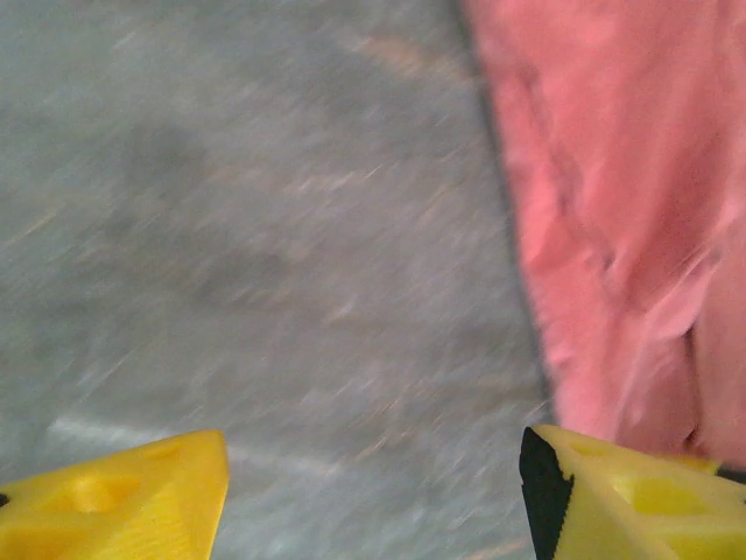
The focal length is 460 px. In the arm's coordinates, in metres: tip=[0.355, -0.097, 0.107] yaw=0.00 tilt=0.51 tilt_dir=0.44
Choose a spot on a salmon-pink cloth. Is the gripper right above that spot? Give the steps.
Salmon-pink cloth: at (620, 93)
Spot straight below the gripper: (263, 320)
Offset right in the picture ≈ 0.182 m
Offset up in the picture ≈ 0.090 m
Picture right, in the arm's axes = (cos(yaw), sin(yaw)) = (cos(0.00), sin(0.00)) = (1.000, 0.000)
Picture up, in the arm's axes = (-sin(yaw), cos(yaw)) = (0.000, 1.000)
Move = offset right * picture right + offset up * picture up = 0.182 * (1.000, 0.000) + 0.090 * (0.000, 1.000) = (0.182, 0.090) m
Target = tip + move = (0.355, -0.097) + (0.182, 0.090) = (0.537, -0.007) m
Length of the move = sqrt(0.182^2 + 0.090^2) = 0.203 m
Lined up (within 0.02 m)? 0.203 >= 0.02, so no
